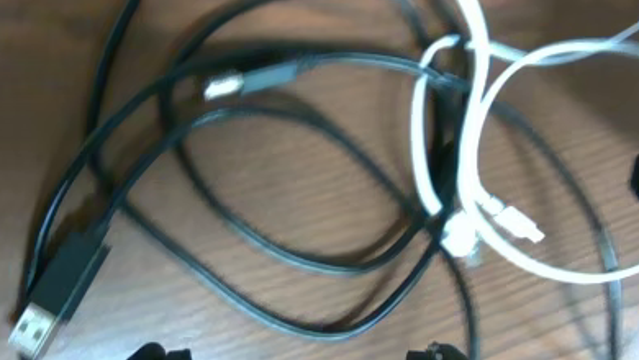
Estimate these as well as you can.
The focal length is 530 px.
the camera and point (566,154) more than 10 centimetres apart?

yes

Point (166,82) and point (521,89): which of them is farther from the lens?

Point (521,89).

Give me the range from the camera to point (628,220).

I'd estimate 28.7 centimetres.

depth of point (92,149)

Around 17.5 centimetres.

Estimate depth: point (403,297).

Its depth is about 22.4 centimetres.

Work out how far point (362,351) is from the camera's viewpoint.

Roughly 21.5 centimetres from the viewpoint.

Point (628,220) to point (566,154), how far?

approx 5.5 centimetres

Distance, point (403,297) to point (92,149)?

My estimate is 13.5 centimetres.

